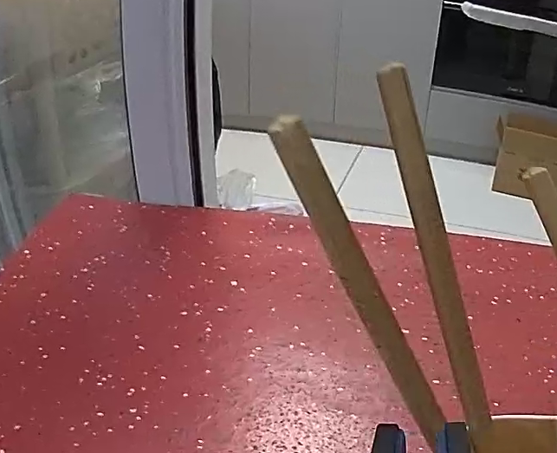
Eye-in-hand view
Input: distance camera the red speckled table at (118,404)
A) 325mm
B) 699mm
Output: A
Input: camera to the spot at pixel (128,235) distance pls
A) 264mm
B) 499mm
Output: B
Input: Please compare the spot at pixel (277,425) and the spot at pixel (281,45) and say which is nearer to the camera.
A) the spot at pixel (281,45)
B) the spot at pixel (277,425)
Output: B
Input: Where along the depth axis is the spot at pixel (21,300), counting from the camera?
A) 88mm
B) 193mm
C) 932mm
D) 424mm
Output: D
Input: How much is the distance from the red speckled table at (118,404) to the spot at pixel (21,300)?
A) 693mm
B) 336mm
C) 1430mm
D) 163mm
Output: D
